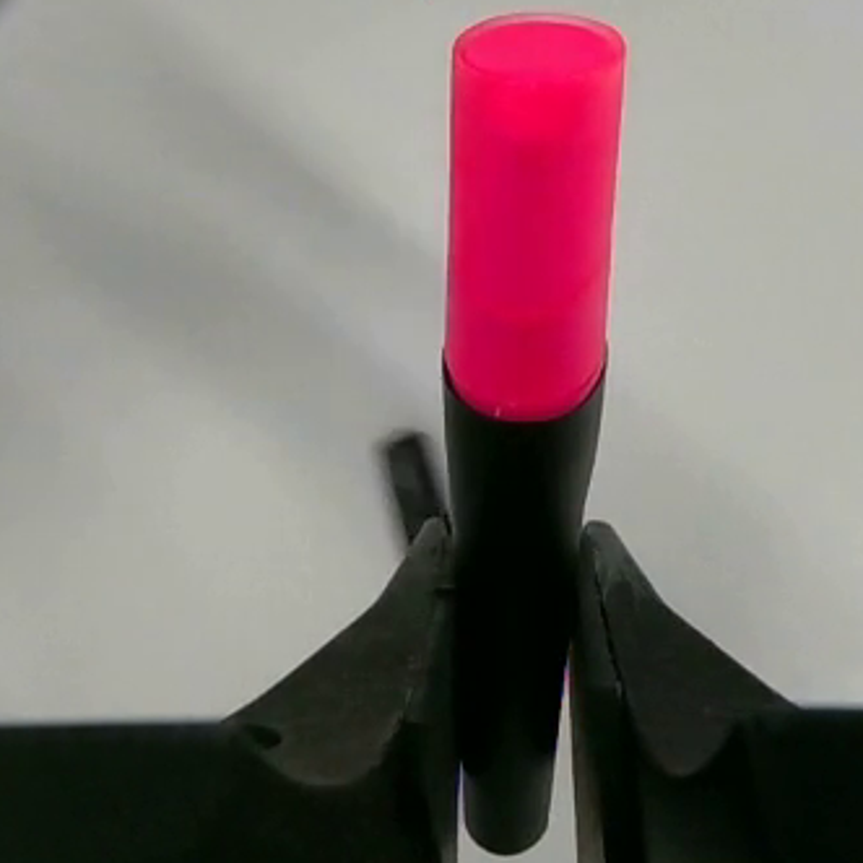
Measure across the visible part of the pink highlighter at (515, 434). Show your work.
Real size ≈ 1.6 cm
Edges: (445, 432), (595, 437)
Apparent size = √((595 − 445)² + (437 − 432)²) = 150 px
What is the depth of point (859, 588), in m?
0.417
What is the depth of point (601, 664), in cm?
9.2
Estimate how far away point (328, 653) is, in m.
0.095
